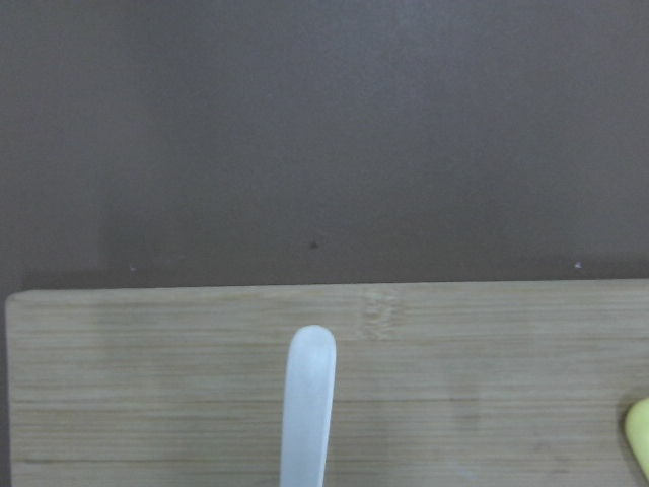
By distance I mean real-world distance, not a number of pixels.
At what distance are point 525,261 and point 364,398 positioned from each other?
8.4 centimetres

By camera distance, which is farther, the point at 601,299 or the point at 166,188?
the point at 166,188

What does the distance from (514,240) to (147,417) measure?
0.519 feet

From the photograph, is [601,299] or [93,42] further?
[93,42]

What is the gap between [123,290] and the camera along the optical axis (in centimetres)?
17.8

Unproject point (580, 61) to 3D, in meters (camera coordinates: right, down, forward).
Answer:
(0.102, -0.072, 0.187)

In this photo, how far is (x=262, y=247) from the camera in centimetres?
19.2

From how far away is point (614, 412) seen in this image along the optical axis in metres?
0.172

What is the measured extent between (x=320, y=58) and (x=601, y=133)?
117 millimetres

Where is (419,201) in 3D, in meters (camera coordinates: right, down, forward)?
(0.038, -0.016, 0.189)

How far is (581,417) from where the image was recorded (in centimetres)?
17.2

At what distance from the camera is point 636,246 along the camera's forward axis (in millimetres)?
187

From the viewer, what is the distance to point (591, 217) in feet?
0.615

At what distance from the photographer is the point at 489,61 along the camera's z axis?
0.188m

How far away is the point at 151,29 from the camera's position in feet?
0.630

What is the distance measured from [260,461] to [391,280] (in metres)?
0.085

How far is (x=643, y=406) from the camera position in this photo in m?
0.166

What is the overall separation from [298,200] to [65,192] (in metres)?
0.097

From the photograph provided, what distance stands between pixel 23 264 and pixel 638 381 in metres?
0.246

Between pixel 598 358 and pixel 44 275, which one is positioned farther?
pixel 44 275

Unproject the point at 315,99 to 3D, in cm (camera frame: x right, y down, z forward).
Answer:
(-0.4, -5.8, 19.0)
